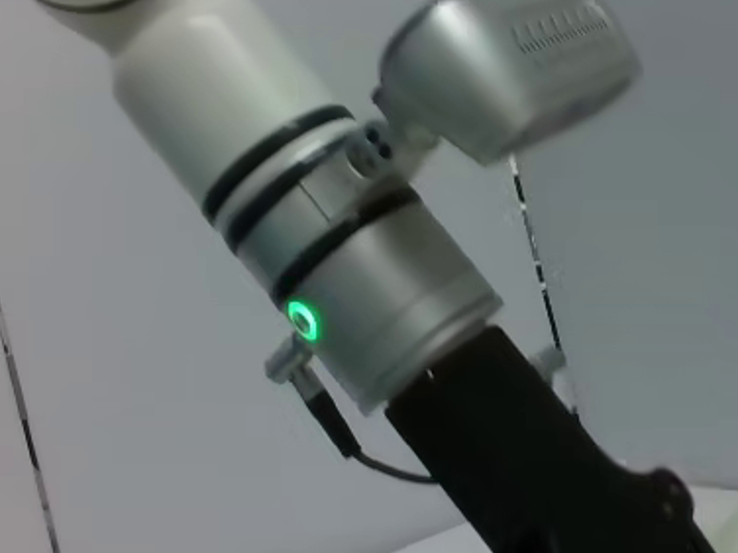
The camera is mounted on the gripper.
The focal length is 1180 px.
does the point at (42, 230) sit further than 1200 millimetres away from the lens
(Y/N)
N
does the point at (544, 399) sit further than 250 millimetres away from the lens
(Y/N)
Y
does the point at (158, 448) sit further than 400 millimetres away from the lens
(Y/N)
Y
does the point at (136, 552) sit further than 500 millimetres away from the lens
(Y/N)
Y
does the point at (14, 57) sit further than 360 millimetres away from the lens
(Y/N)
Y
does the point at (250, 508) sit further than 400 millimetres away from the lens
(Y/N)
Y
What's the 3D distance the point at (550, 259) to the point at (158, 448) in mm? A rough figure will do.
~341 millimetres
